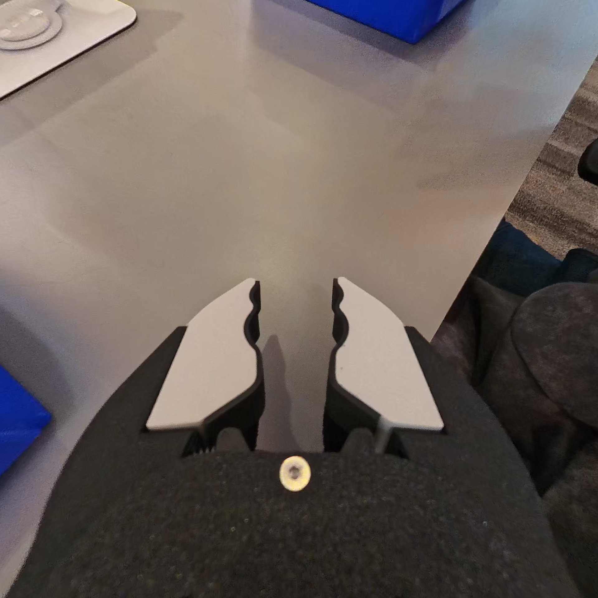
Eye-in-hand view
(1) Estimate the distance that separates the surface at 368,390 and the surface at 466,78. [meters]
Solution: 0.377 m.
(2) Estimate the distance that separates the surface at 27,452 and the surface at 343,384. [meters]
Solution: 0.210 m.
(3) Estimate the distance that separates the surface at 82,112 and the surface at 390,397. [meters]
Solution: 0.387 m.
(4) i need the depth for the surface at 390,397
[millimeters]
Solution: 67 mm.
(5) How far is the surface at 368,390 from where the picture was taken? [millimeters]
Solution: 69 mm.
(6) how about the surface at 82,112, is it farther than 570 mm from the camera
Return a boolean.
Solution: False
